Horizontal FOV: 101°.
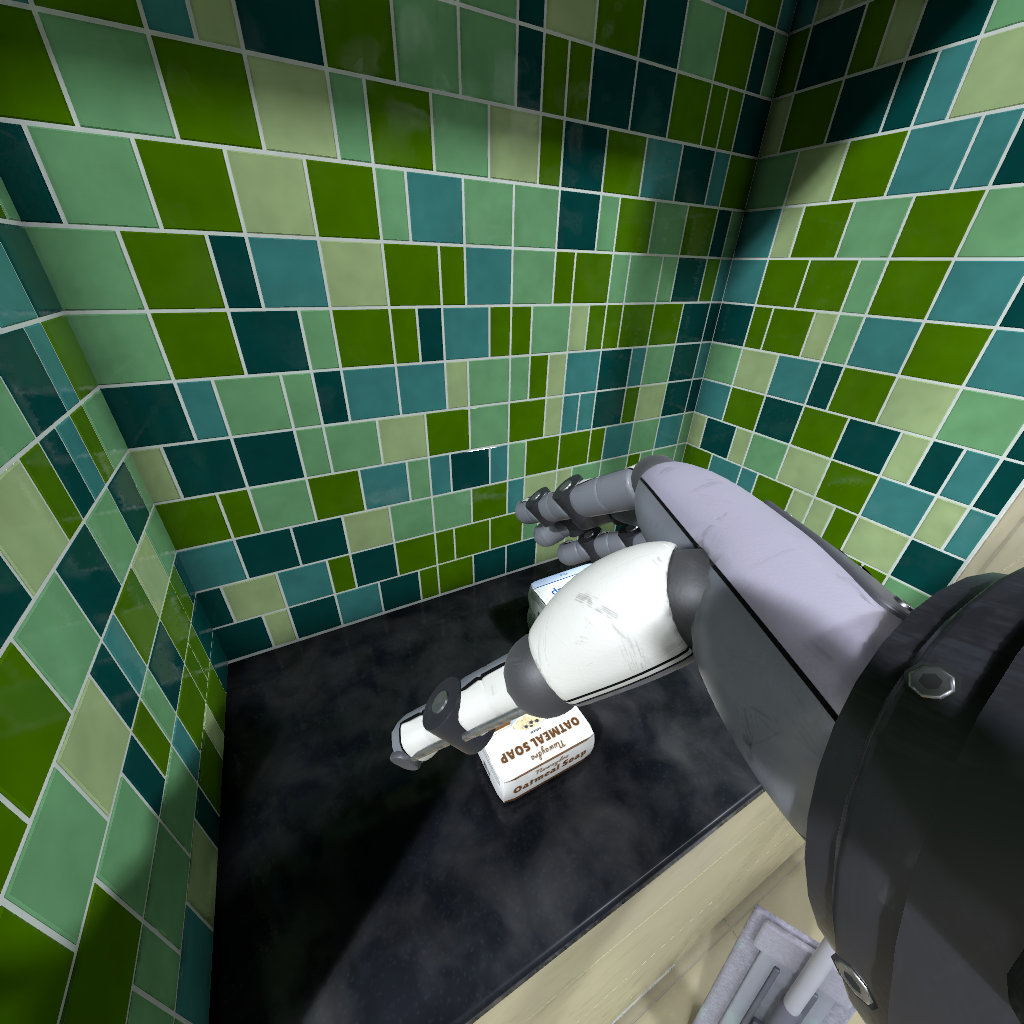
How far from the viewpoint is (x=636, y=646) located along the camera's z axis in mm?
76

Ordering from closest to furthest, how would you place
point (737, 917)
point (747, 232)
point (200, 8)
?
point (200, 8)
point (747, 232)
point (737, 917)

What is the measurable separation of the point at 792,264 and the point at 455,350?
0.392 meters

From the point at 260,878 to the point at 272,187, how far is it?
19.33 inches

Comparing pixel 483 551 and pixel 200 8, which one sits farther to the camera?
pixel 483 551

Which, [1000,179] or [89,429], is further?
[1000,179]

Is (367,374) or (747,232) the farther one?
(747,232)

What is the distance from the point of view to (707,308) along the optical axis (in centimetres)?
54.5

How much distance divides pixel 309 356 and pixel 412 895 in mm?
418

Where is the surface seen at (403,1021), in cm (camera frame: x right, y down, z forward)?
(-6.3, 29.4, 24.2)

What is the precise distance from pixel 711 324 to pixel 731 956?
3.398ft

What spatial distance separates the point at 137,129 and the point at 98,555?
262 millimetres

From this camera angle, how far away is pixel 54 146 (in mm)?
247

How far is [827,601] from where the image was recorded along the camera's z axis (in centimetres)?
5.8

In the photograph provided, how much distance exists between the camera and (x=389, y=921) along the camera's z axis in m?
0.278

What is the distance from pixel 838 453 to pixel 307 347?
1.828 ft

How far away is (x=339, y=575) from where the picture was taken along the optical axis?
1.539ft

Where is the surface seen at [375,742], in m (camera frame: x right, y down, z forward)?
(-0.124, 0.210, 0.381)

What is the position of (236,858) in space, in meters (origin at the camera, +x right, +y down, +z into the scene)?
(-0.201, 0.253, 0.305)

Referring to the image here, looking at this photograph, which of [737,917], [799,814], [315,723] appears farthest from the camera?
[737,917]

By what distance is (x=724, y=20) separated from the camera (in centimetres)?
39.3

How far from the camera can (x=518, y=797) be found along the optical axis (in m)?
0.343

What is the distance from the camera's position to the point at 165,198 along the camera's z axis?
27.7 centimetres
